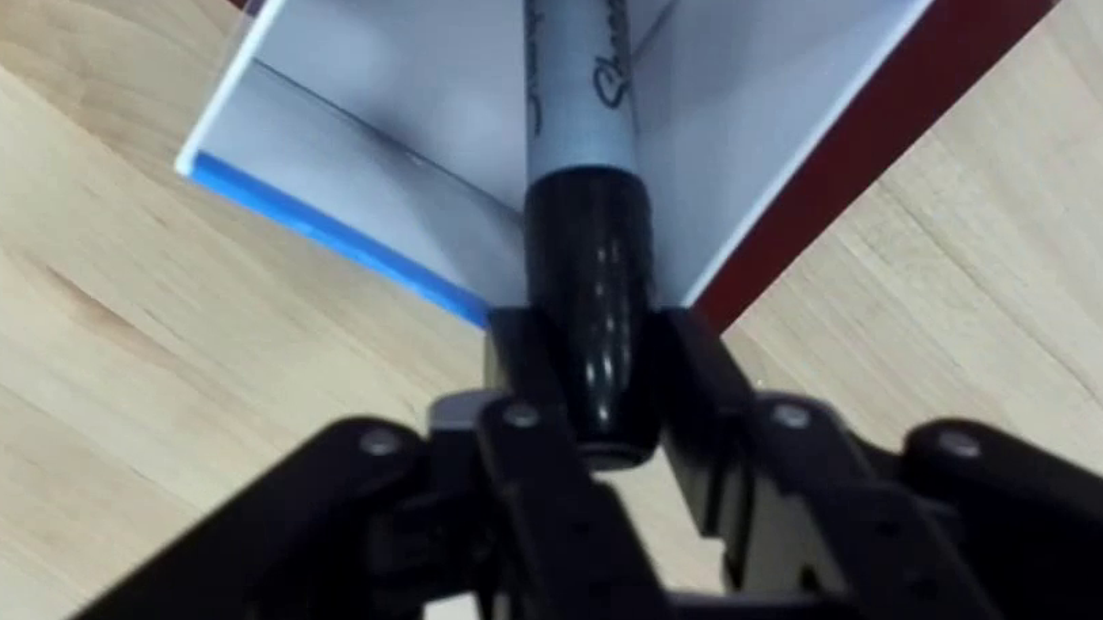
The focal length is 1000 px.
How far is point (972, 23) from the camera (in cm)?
25.7
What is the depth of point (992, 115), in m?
0.309
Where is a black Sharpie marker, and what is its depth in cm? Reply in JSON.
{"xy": [586, 205], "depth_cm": 17.1}
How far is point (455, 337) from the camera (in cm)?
32.2
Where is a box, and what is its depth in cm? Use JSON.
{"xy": [369, 97], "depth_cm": 25.2}
